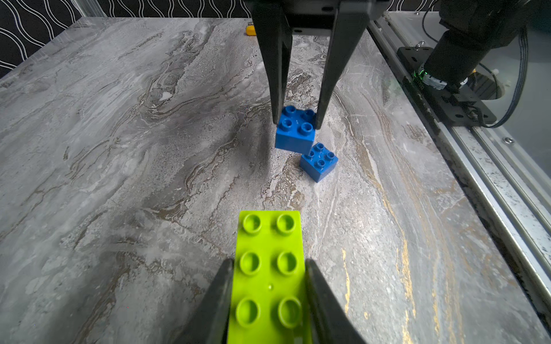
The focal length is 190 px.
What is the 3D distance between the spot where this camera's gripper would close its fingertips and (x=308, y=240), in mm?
108

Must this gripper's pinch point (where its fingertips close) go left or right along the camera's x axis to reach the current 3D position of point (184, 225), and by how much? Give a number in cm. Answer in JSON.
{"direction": "left", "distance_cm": 9.1}

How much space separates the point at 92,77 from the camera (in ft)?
1.143

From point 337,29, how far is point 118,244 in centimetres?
26.0

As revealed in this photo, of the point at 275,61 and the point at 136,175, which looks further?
the point at 136,175

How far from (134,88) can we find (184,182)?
0.216 metres

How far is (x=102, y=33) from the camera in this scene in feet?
1.454

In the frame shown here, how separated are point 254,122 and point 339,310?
0.819 feet

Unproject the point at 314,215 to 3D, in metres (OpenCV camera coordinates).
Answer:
(0.047, 0.053, 0.208)

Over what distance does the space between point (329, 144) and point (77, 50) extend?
54.1 cm

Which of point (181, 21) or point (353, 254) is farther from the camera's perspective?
point (181, 21)

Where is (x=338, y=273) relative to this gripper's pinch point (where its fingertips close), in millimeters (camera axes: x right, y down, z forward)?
(62, 45, 83)

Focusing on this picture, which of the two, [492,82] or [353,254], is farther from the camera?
[492,82]

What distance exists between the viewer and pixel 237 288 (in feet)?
0.264

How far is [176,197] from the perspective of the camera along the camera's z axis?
0.219 m

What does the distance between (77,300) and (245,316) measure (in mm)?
190

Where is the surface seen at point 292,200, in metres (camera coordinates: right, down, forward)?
(0.023, 0.040, 0.218)

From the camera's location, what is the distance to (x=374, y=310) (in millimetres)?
163

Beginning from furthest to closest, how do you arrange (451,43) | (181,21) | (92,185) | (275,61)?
(181,21) → (451,43) → (92,185) → (275,61)

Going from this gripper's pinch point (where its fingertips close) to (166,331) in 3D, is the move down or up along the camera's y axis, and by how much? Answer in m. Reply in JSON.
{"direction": "down", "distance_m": 0.077}

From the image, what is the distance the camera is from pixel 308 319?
0.075 meters

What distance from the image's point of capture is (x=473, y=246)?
0.192 meters

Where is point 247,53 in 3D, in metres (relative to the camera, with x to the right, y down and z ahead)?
(-0.049, -0.210, 0.397)

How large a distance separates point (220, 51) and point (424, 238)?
440 mm

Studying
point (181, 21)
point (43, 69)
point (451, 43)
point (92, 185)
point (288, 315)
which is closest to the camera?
point (288, 315)

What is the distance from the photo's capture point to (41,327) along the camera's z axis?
15.6cm

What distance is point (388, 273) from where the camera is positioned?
179mm
